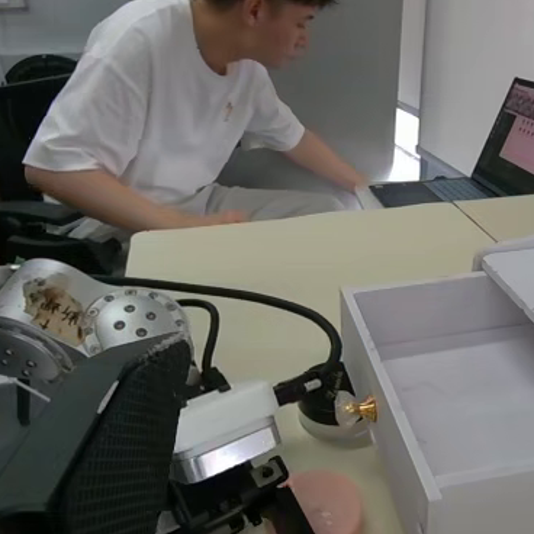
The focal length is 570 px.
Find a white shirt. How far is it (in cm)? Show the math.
Pixel: (144, 112)
Edge pixels: (86, 52), (208, 184)
Size in pixels = √((208 - 86)² + (184 - 52)²) = 180 px
Actual size ≈ 30.3 cm
Distance from the camera = focal length × actual size / size in pixels = 570 × 30.3 / 180 = 96.0 cm
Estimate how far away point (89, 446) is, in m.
0.064
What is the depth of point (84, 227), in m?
1.041
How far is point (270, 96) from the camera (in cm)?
114.8
